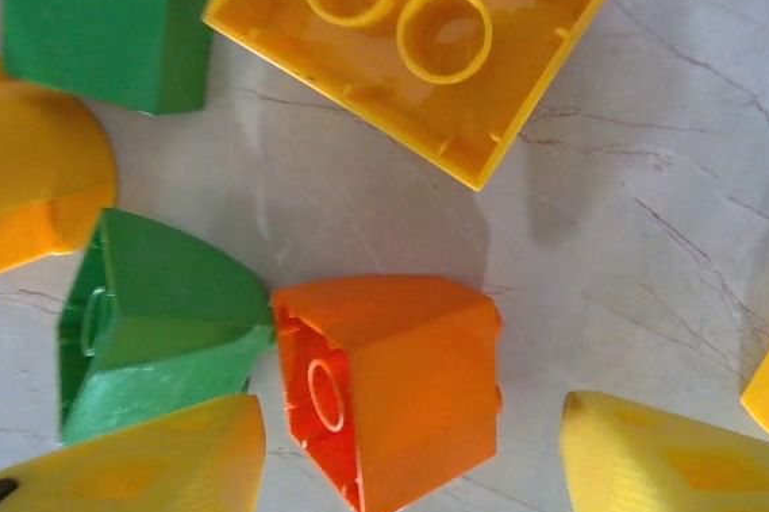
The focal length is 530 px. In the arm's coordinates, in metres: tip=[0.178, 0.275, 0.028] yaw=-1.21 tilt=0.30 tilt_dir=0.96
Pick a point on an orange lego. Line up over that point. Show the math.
Orange lego: at (388, 354)
Where the gripper would land: (410, 420)
Error right in the picture ≈ -0.001 m
Error up in the picture ≈ 0.017 m
Picture right, in the arm's axes = (cos(yaw), sin(yaw)) = (cos(-1.21), sin(-1.21)) = (0.353, -0.936)
Picture up, in the arm's axes = (-sin(yaw), cos(yaw)) = (0.936, 0.353)
Move = error right * picture right + error up * picture up = -0.001 * (0.353, -0.936) + 0.017 * (0.936, 0.353) = (0.016, 0.007) m
Goal = tip + move = (0.178, 0.275) + (0.016, 0.007) = (0.194, 0.282) m
Distance to move = sqrt(0.016^2 + 0.007^2) = 0.017 m
Lined up before moving (within 0.02 m)? 0.017 < 0.02, so yes
